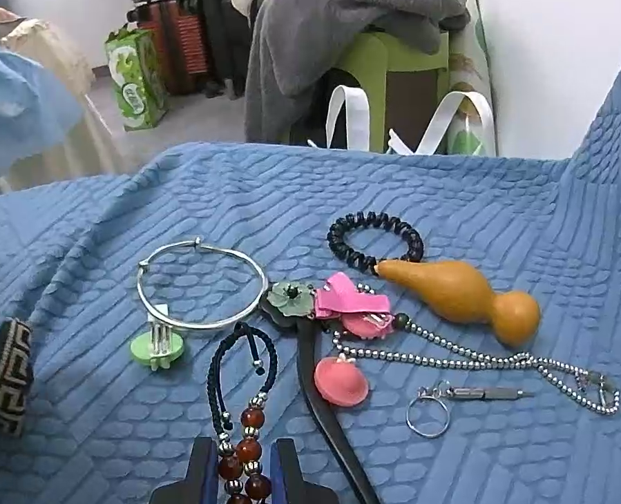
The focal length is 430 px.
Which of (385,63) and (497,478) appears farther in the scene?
(385,63)

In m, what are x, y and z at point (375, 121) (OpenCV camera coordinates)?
(0.108, -0.211, 0.658)

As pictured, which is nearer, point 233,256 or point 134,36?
point 233,256

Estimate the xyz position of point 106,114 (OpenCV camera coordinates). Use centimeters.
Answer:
(-78.6, -59.4, 152.2)

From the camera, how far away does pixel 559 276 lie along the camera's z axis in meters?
0.241

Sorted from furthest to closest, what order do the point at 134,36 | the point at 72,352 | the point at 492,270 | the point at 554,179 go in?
the point at 134,36, the point at 554,179, the point at 492,270, the point at 72,352

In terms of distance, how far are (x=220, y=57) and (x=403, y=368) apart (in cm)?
151.7

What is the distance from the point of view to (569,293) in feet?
0.754

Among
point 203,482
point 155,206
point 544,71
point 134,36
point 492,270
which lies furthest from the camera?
point 134,36

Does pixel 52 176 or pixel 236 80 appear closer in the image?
pixel 52 176

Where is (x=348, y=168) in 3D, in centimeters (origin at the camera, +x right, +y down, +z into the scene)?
(2.9, -6.2, 31.0)

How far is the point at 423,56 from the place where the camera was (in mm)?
617

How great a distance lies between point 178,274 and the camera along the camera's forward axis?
8.70 inches

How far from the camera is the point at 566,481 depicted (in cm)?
14.2

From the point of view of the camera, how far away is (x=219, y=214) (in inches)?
10.28

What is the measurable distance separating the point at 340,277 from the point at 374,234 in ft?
0.210

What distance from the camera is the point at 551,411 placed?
0.170 metres

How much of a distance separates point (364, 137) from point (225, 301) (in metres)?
0.285

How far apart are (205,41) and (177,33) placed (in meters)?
0.110

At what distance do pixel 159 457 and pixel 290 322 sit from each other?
0.272 feet

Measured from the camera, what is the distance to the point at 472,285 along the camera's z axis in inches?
7.63

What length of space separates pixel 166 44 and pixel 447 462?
1682 mm

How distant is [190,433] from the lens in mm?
152
